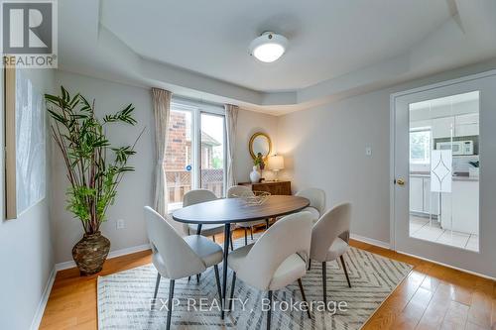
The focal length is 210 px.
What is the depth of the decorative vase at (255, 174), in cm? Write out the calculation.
Opposite edges: (253, 165), (256, 183)
Actual span: about 32.5 cm
Span in the image = sqrt((256 - 253)^2 + (183 - 165)^2) = 18 px
Depth = focal length * actual span / span in the image = 210 * 32.5 / 18 = 379.2 cm
